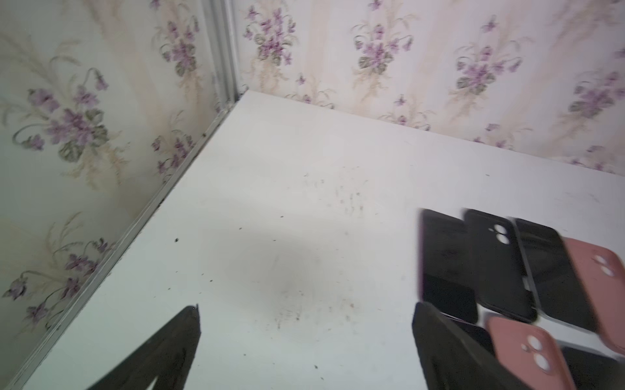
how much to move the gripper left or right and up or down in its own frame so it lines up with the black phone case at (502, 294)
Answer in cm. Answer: 26.0 cm to the right, then 15.6 cm down
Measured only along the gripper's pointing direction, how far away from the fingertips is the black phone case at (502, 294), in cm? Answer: approx. 13.8 cm
